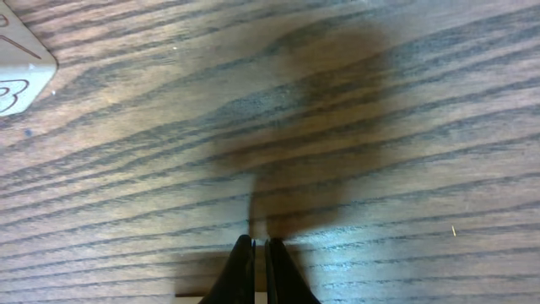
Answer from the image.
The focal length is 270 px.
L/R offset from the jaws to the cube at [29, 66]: 2.9in left
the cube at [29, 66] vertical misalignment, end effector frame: 2.4in up
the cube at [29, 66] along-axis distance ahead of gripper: 0.6in
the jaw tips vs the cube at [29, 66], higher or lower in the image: lower
